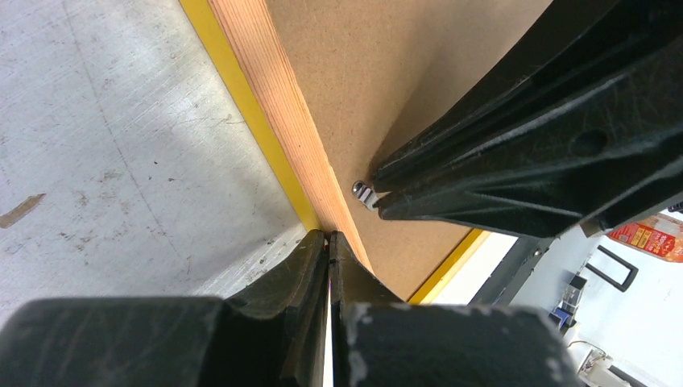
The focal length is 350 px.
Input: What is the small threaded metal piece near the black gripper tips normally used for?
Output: It looks like a screw, which is normally used to fasten things together.
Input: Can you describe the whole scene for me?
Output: Black gripper fingers reach in from the right and the bottom over a brown board with a pale wooden strip and yellow edges. A small threaded metal piece sits by the tips of the upper fingers. The board rests on a scuffed, pale surface, with a red and orange item and some metal parts off to the right.
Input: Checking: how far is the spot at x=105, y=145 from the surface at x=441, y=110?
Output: 14.7 cm
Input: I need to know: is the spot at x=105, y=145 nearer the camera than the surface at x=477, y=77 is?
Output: yes
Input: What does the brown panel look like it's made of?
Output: Fibreboard or a similar wood board
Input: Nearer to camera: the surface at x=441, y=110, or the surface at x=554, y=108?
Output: the surface at x=554, y=108
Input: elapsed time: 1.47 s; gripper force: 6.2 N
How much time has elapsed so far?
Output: 1.47 s
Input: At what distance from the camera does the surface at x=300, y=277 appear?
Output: 9.1 cm
